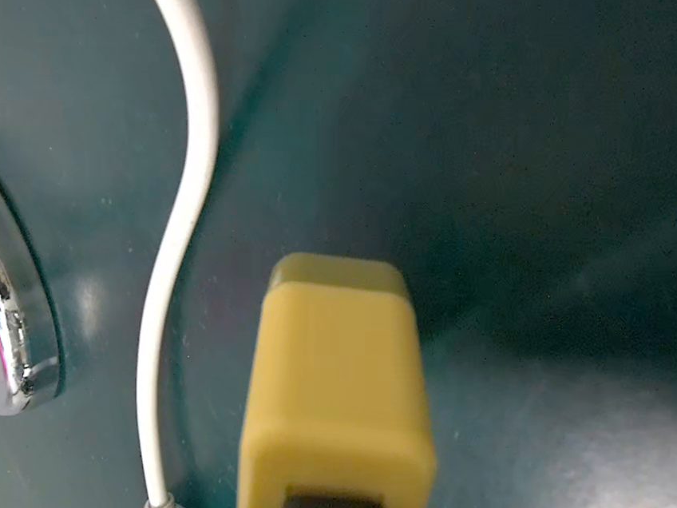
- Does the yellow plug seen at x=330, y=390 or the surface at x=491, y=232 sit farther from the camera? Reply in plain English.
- Probably the surface at x=491, y=232.
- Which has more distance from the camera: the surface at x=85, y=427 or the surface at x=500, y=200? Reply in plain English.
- The surface at x=85, y=427 is further.
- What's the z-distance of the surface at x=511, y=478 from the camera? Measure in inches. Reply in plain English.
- Maybe 4.6 inches.
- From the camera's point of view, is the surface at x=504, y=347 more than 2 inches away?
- Yes.
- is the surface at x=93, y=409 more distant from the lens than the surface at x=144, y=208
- Yes.
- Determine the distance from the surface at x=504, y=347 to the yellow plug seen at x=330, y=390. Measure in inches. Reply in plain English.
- About 1.9 inches apart.
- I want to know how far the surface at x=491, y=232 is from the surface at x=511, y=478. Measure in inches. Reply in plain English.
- About 2.0 inches, straight-line.
